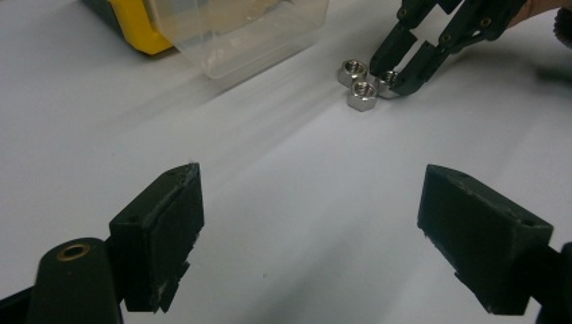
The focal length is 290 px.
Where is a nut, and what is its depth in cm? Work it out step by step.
Position in the image: (352, 70)
Edges: (340, 67), (362, 78)
Size in the image = sqrt((362 - 340)**2 + (78 - 67)**2) = 25 px
Real size ~ 2.0 cm
Depth = focal length * real size / size in the image = 290 * 2.0 / 25 = 23.2 cm
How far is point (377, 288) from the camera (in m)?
0.157
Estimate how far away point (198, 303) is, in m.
0.149
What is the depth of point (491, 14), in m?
0.185
